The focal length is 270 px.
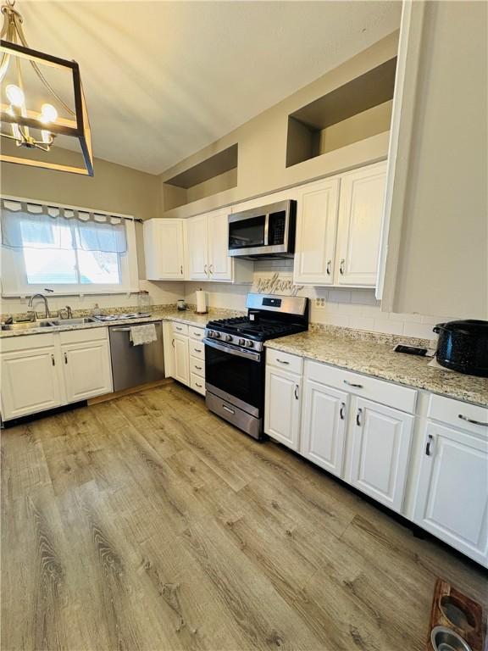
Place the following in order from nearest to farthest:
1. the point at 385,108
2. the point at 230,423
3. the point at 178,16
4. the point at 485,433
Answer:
the point at 485,433 < the point at 178,16 < the point at 385,108 < the point at 230,423

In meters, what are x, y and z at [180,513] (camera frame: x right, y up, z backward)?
(-0.41, -1.19, -1.73)

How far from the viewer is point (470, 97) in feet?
1.06

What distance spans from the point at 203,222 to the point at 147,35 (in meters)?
1.65

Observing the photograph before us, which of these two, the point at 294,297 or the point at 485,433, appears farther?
the point at 294,297

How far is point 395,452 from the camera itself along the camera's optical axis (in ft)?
5.17

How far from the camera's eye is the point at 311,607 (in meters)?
1.27

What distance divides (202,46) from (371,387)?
2390 millimetres

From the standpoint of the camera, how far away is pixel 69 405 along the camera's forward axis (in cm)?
298

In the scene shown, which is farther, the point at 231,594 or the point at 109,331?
the point at 109,331

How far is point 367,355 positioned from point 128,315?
2.88 meters

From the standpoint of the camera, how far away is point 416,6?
0.35 meters

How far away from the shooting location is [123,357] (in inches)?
125

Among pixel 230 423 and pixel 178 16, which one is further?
pixel 230 423

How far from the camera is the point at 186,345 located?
10.7ft

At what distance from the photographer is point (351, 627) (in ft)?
3.94

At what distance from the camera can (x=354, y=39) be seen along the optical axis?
5.54 feet

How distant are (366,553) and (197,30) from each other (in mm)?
3172

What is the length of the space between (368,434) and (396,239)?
1603 millimetres

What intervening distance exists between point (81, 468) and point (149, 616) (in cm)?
123

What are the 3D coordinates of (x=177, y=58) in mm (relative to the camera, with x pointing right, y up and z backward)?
(-448, 1794, -1836)

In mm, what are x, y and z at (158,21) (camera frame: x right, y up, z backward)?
(-498, 1760, -1580)

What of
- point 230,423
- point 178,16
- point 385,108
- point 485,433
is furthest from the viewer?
point 230,423
